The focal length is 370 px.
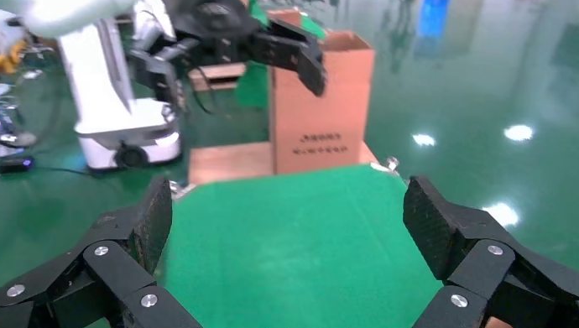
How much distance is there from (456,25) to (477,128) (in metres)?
1.326

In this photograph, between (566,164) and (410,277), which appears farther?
(566,164)

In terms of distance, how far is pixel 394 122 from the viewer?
49.48 inches

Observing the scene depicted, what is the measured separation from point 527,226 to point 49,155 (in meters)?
1.298

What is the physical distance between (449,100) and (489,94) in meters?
0.180

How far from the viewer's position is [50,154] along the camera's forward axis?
1.082m

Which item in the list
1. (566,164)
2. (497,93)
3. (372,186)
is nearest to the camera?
(372,186)

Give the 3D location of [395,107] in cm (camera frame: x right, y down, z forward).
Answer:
(38.3, -20.4, 135.8)

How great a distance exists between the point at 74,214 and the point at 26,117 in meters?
0.724

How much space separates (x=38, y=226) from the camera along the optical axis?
0.804 m

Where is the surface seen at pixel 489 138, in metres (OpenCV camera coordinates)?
(0.618, -0.077, 1.171)

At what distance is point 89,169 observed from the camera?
3.323ft

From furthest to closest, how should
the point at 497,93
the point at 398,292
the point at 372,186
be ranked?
the point at 497,93 > the point at 372,186 > the point at 398,292

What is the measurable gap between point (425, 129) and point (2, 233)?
1.209m

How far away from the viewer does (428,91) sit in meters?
1.485

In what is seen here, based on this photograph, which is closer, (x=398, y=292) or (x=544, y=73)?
(x=398, y=292)

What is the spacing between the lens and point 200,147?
1.134 metres

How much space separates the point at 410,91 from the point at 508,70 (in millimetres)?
521

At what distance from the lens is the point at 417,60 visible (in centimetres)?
178.2

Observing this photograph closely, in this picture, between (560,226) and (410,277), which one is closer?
(410,277)

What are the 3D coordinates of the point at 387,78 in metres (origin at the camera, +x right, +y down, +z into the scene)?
(0.415, -0.366, 1.601)

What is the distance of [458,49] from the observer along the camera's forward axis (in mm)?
1896

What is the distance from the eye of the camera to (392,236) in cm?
65.8
